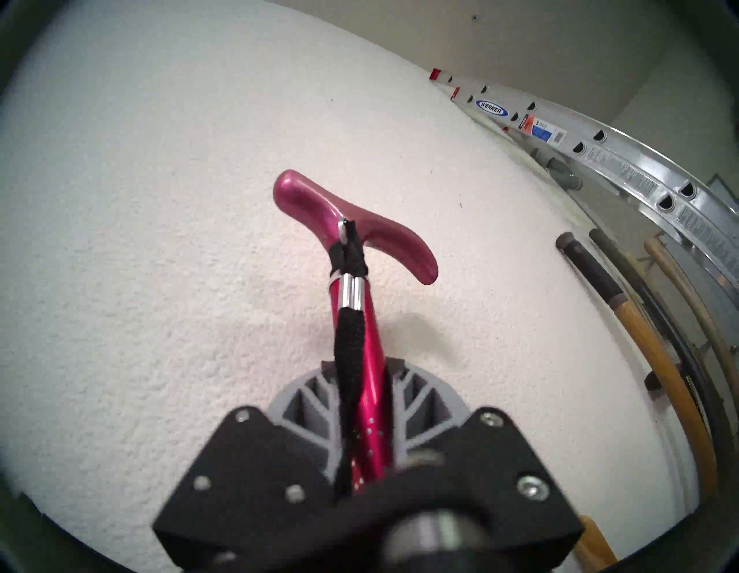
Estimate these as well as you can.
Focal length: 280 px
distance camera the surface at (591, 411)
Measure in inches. In this image, the depth of the surface at (591, 411) is roughly 10.4 in.
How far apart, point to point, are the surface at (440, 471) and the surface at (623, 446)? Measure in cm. distance from the surface at (440, 471) to the surface at (623, 446) is roughly 37.1 cm
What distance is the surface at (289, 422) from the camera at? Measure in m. From the viewpoint of this photo, the surface at (289, 422) is 0.078 m away.
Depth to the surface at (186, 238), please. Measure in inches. In this image, the depth of the surface at (186, 238) is roughly 7.0 in.
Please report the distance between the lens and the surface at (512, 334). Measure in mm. The depth of the surface at (512, 334) is 280 mm.
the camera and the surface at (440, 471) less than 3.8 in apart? yep
